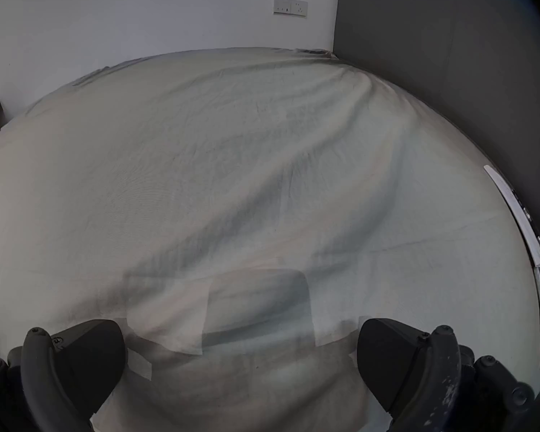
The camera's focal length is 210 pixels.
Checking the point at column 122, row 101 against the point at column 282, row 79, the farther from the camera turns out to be the point at column 282, row 79.
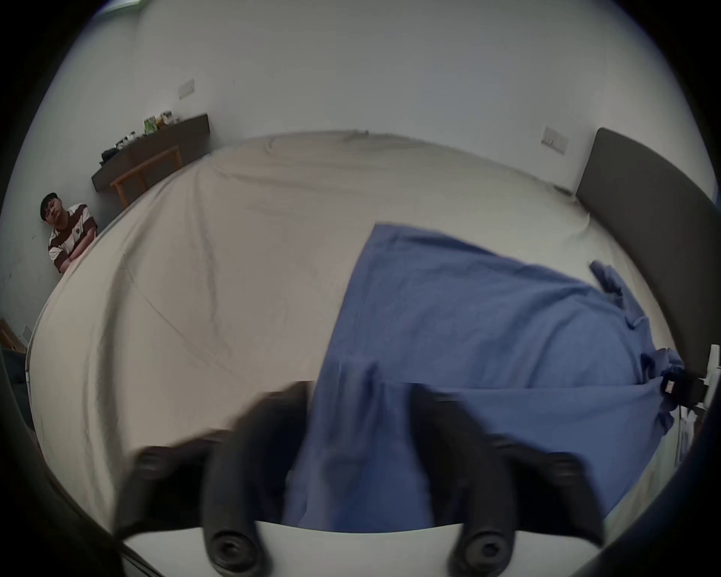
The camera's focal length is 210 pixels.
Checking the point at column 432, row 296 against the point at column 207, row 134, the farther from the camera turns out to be the point at column 207, row 134.
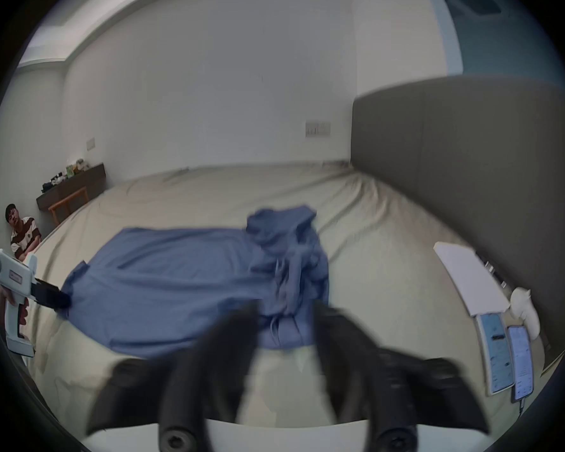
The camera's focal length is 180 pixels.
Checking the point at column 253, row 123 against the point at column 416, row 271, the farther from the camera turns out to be the point at column 253, row 123.
